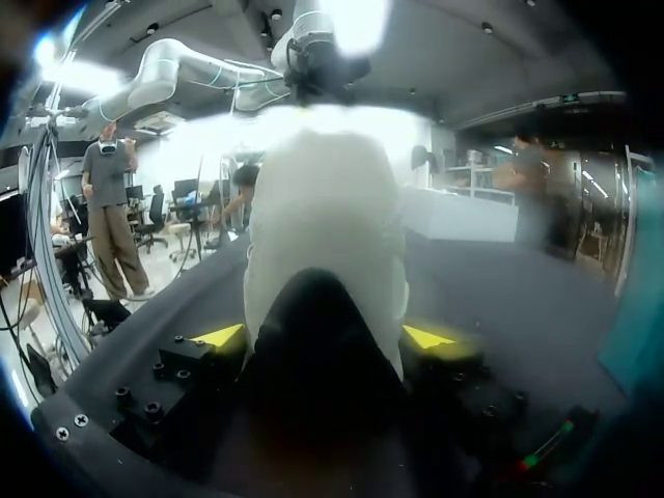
> Please tell me the depth of the spot at pixel [414, 173] as seen from the camera. I need it in m. Roughly is fine. Reply in plain English.
That's 4.5 m.
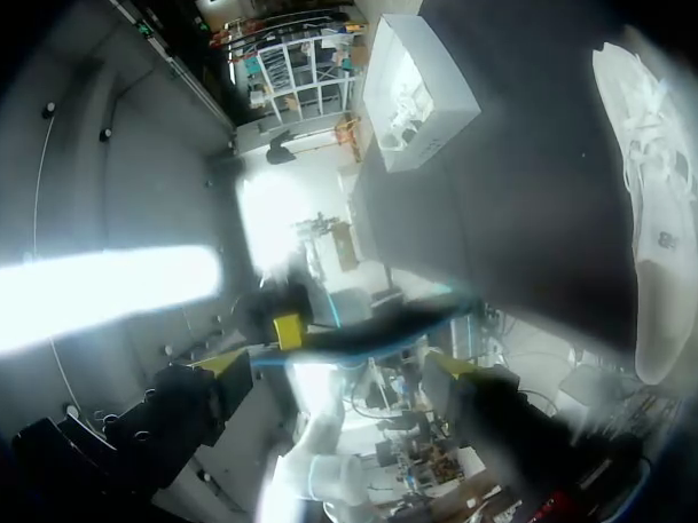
> Please tell me the depth of the spot at pixel [405, 282] as seen from the camera. I need it in m. Roughly is fine. Reply in plain English.
That's 4.0 m.
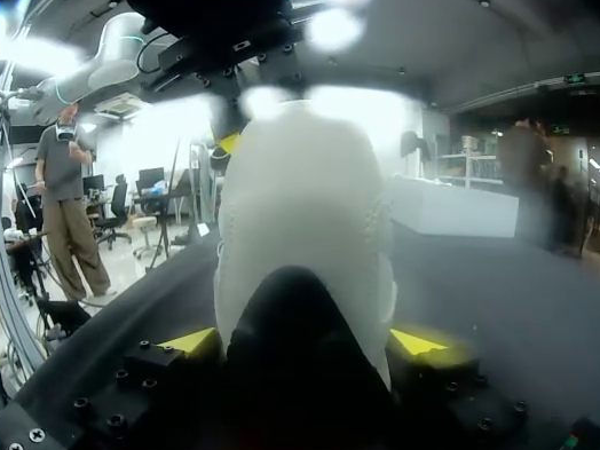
> Please tell me the depth of the spot at pixel [128, 262] as seen from the camera. I need it in m. Roughly is fine. Reply in plain English.
That's 2.3 m.
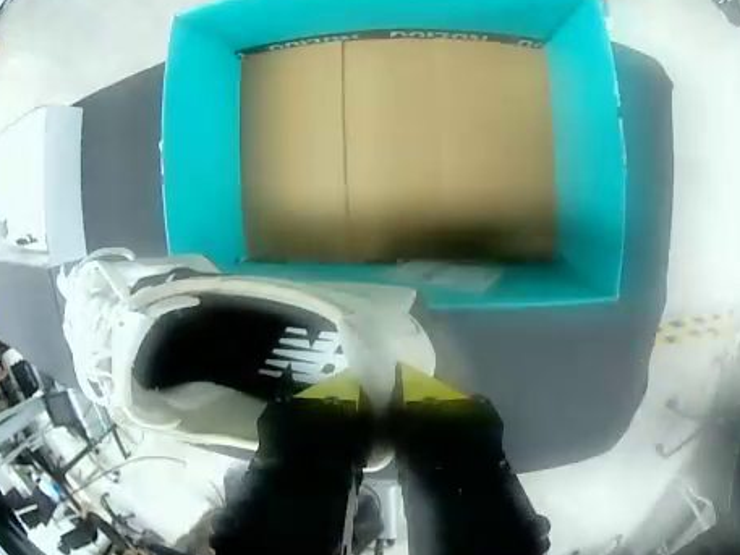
> Please tell me the depth of the spot at pixel [387, 240] as seen from the camera. I need it in m. Roughly is fine. Reply in plain English.
That's 0.4 m.
